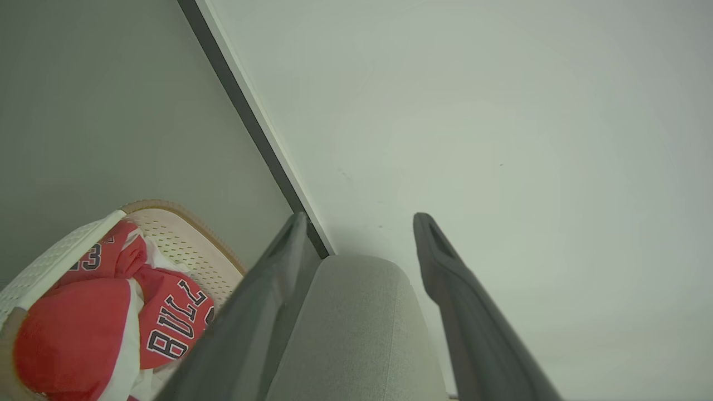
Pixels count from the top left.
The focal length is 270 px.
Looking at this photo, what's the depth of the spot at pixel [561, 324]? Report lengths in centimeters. It's roughly 94.2 centimeters from the lens.
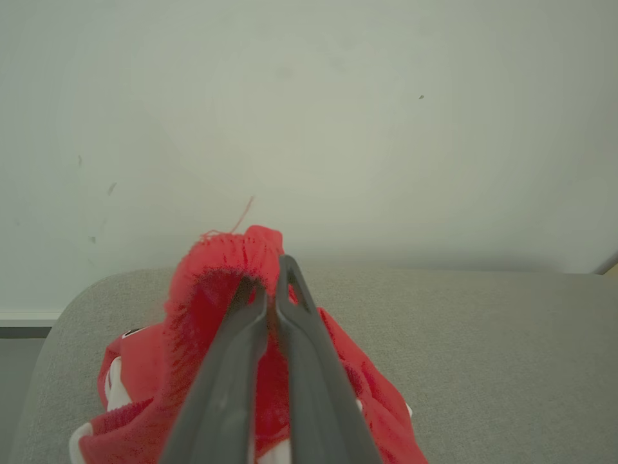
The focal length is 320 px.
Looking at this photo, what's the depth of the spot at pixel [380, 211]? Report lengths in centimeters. It's roughly 49.3 centimeters from the lens.
